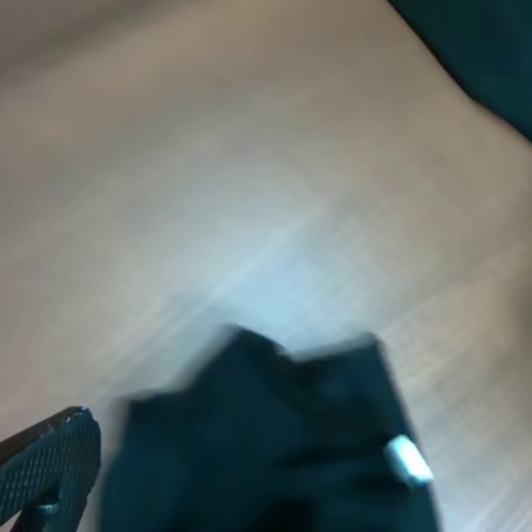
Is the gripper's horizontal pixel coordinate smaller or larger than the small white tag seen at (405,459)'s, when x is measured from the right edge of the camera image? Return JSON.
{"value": "larger"}
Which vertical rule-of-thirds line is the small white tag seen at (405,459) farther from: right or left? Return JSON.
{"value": "left"}
